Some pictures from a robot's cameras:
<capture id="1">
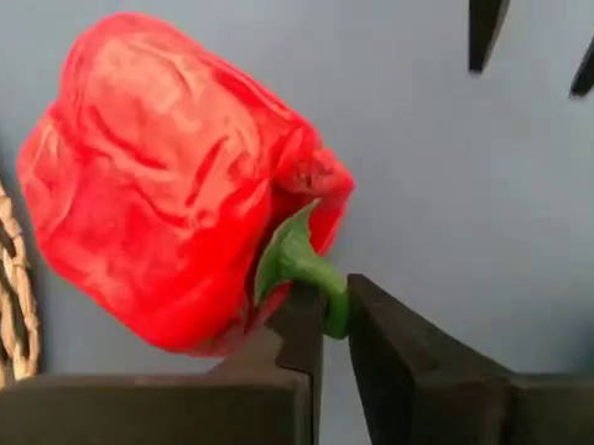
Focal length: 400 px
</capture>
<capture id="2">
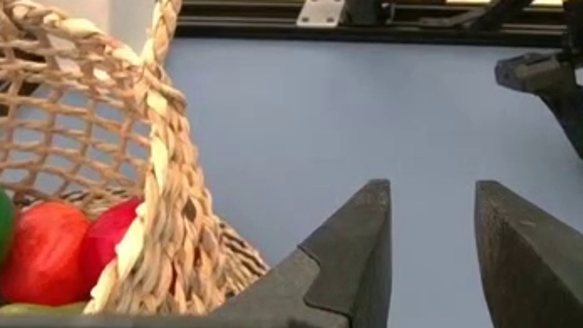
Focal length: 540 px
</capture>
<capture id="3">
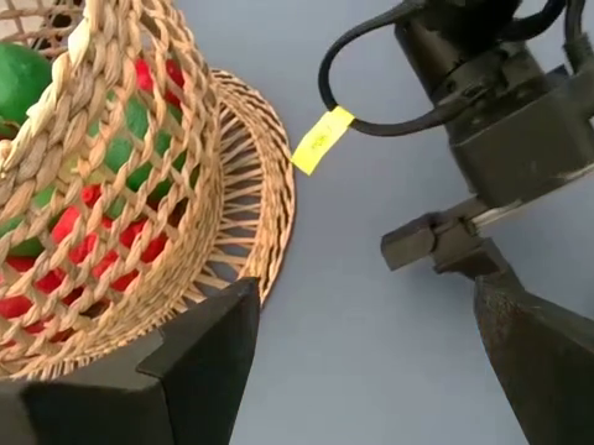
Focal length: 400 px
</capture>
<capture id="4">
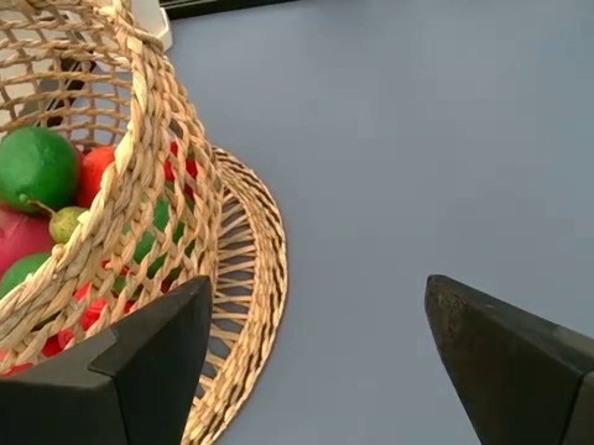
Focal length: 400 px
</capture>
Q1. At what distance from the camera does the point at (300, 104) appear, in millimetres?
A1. 460

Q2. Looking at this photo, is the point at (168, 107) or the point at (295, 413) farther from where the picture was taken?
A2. point at (295, 413)

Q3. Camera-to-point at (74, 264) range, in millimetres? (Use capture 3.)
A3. 207

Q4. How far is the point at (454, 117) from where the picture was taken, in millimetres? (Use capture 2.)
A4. 525

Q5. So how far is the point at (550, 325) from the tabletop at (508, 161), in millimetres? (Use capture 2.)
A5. 439

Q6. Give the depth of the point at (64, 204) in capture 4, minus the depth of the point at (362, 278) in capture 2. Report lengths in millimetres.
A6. 254

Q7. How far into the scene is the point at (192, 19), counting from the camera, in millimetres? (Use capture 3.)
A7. 487

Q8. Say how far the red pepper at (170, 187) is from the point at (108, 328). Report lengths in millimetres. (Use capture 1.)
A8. 70

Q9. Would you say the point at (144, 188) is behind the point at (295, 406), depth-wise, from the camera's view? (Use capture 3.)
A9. no

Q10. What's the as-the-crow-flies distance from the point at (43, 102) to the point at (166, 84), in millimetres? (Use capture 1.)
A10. 96

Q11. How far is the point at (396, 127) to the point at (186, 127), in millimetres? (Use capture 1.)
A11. 98

